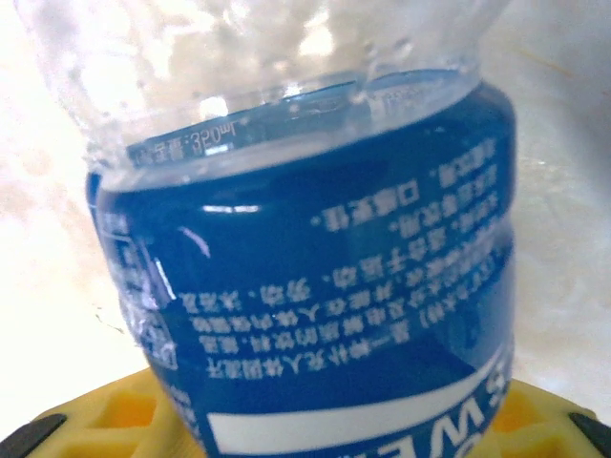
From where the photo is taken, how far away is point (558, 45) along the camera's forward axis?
74mm

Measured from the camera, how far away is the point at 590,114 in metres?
0.077

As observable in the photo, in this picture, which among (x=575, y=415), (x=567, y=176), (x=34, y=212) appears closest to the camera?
(x=575, y=415)

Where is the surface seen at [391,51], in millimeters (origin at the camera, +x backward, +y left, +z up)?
(-80, -18, 39)

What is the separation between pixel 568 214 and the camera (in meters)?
0.085

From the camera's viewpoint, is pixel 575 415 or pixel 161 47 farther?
pixel 161 47

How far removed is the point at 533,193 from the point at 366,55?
4.9 centimetres

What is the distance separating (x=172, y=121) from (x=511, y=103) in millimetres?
80

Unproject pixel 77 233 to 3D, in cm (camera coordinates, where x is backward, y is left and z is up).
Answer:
(-11.8, 7.2, 0.0)

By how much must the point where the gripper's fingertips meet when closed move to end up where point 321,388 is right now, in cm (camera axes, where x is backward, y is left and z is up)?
(4.6, -0.1, 1.6)

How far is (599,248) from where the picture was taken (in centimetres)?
8.6

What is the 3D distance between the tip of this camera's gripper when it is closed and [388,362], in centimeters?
5.0

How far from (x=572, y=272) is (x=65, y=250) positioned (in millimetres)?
147

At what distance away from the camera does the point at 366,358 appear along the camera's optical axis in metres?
0.047

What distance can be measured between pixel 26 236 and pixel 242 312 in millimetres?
114

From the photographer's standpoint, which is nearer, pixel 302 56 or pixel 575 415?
pixel 575 415

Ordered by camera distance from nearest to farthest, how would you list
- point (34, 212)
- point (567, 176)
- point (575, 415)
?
point (575, 415) < point (567, 176) < point (34, 212)

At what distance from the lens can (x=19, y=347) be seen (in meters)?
0.146

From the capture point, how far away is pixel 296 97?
8.7cm

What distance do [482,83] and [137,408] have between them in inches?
3.72

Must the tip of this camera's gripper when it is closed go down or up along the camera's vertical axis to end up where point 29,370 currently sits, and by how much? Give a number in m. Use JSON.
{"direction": "down", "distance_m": 0.020}

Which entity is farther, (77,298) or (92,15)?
(77,298)

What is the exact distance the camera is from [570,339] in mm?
96

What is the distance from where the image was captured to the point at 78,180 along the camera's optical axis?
11.1cm

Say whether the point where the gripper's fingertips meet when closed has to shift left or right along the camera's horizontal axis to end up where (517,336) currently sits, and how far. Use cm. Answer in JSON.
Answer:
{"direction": "right", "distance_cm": 5.6}

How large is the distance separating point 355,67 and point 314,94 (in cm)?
1.1

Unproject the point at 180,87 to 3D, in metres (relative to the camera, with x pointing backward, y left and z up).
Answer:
(-0.092, 0.031, 0.036)
